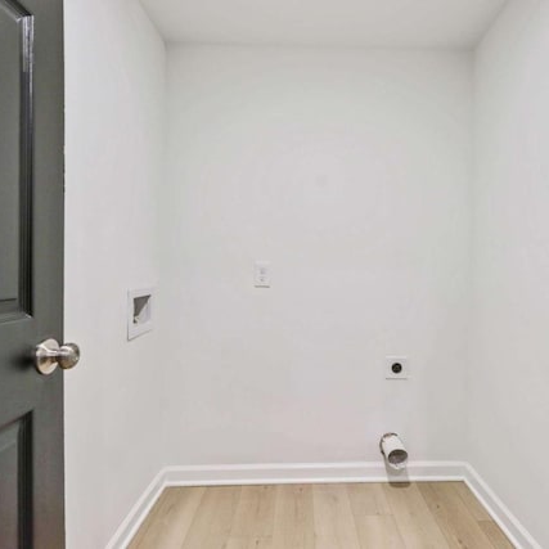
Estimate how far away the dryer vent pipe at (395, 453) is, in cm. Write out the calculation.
Opposite edges: (386, 433), (401, 469)
Actual span: about 19.8 cm
Span in the image = sqrt((401 - 386)^2 + (469 - 433)^2) = 39 px
Focal length: about 420 px
Depth = focal length * actual span / span in the image = 420 * 19.8 / 39 = 213.2 cm
